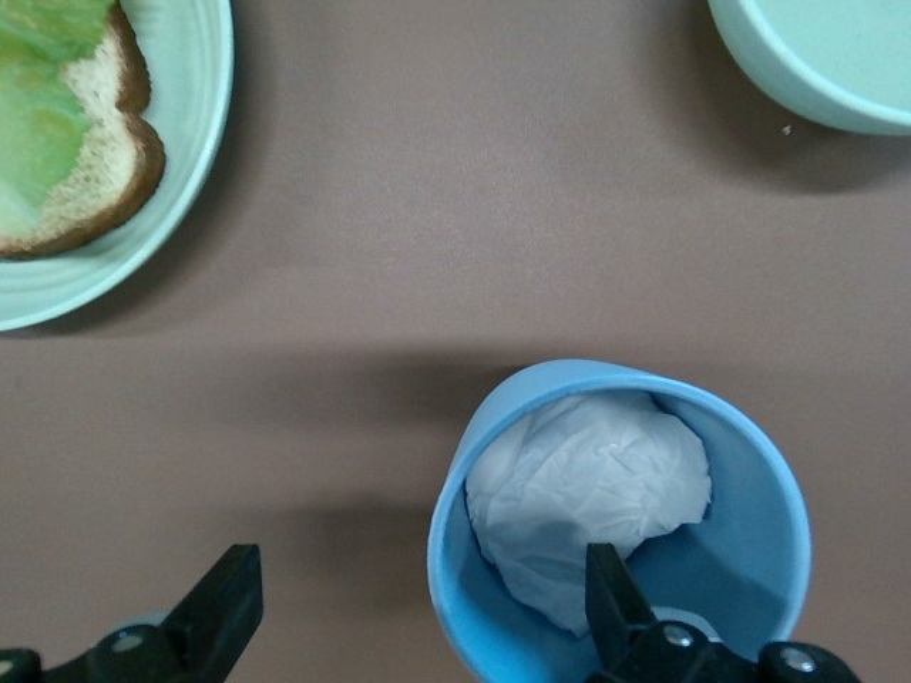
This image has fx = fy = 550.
If the robot turns its camera a little to the right, does the pale green bowl seen at (830, 57) move toward the middle of the view? yes
If every pixel's x were replaced by width minus x, which side would the light-blue cup seen at (735, 568) land on, left or right? left
